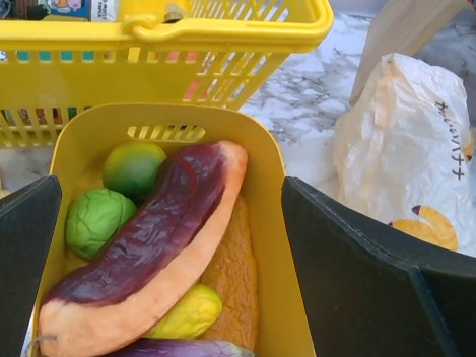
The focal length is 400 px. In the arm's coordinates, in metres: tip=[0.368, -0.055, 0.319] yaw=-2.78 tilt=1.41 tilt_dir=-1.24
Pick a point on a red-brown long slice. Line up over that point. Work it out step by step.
Red-brown long slice: at (94, 329)
Going straight down, the gripper lands at: (132, 283)
Error right in the picture ≈ -0.025 m
Error up in the picture ≈ -0.034 m
Picture right, in the arm's axes = (cos(yaw), sin(yaw)) = (cos(-2.78), sin(-2.78)) = (-0.935, -0.354)
Picture up, in the arm's axes = (-sin(yaw), cos(yaw)) = (0.354, -0.935)
Move = error right · picture right + error up · picture up = -0.025 · (-0.935, -0.354) + (-0.034) · (0.354, -0.935) = (0.011, 0.041) m
New position = tip + move = (0.368, -0.055) + (0.011, 0.041) = (0.379, -0.014) m
Length of the move = √(0.011² + 0.041²) = 0.042 m
Already lined up (within 0.02 m)? 0.042 ≥ 0.02, so no
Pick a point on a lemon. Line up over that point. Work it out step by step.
Lemon: at (198, 309)
Going straight down, the gripper lands at: (132, 283)
Error right in the picture ≈ 0.062 m
Error up in the picture ≈ -0.013 m
Picture right, in the arm's axes = (cos(yaw), sin(yaw)) = (cos(-2.78), sin(-2.78)) = (-0.935, -0.354)
Picture up, in the arm's axes = (-sin(yaw), cos(yaw)) = (0.354, -0.935)
Move = error right · picture right + error up · picture up = 0.062 · (-0.935, -0.354) + (-0.013) · (0.354, -0.935) = (-0.063, -0.010) m
New position = tip + move = (0.368, -0.055) + (-0.063, -0.010) = (0.305, -0.065) m
Length of the move = √((-0.063)² + (-0.010)²) = 0.064 m
Already lined up (within 0.02 m)? 0.064 ≥ 0.02, so no
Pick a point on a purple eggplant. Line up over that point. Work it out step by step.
Purple eggplant: at (148, 355)
Going straight down, the gripper lands at: (132, 283)
Error right in the picture ≈ 0.017 m
Error up in the picture ≈ -0.050 m
Picture right, in the arm's axes = (cos(yaw), sin(yaw)) = (cos(-2.78), sin(-2.78)) = (-0.935, -0.354)
Picture up, in the arm's axes = (-sin(yaw), cos(yaw)) = (0.354, -0.935)
Move = error right · picture right + error up · picture up = 0.017 · (-0.935, -0.354) + (-0.050) · (0.354, -0.935) = (-0.034, 0.041) m
New position = tip + move = (0.368, -0.055) + (-0.034, 0.041) = (0.334, -0.014) m
Length of the move = √((-0.034)² + 0.041²) = 0.053 m
Already lined up (within 0.02 m)? 0.053 ≥ 0.02, so no
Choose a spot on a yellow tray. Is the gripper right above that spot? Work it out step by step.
Yellow tray: at (171, 126)
Going straight down, the gripper lands at: (132, 283)
Error right in the picture ≈ 0.029 m
Error up in the picture ≈ 0.155 m
Picture right, in the arm's axes = (cos(yaw), sin(yaw)) = (cos(-2.78), sin(-2.78)) = (-0.935, -0.354)
Picture up, in the arm's axes = (-sin(yaw), cos(yaw)) = (0.354, -0.935)
Move = error right · picture right + error up · picture up = 0.029 · (-0.935, -0.354) + 0.155 · (0.354, -0.935) = (0.028, -0.155) m
New position = tip + move = (0.368, -0.055) + (0.028, -0.155) = (0.396, -0.210) m
Length of the move = √(0.028² + (-0.155)²) = 0.158 m
Lined up (within 0.02 m)? 0.158 ≥ 0.02, so no
